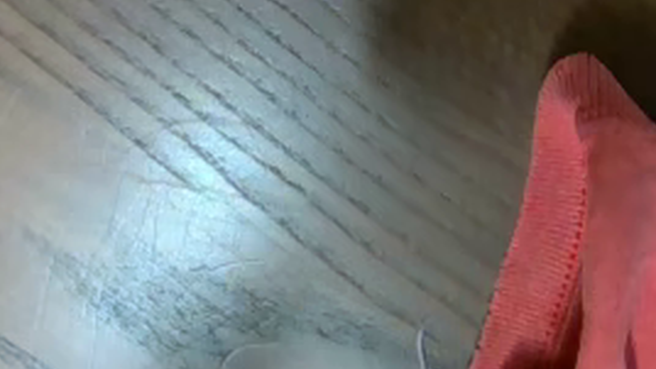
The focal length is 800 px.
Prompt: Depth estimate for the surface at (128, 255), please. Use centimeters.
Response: 20.4 cm

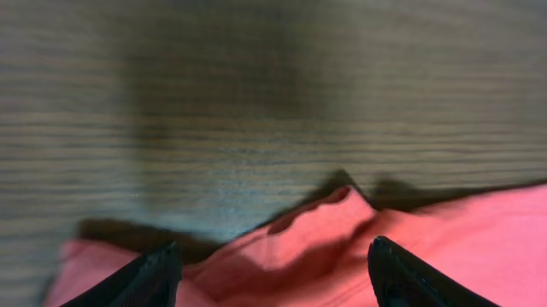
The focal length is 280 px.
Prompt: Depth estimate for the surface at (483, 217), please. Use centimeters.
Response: 18.6 cm

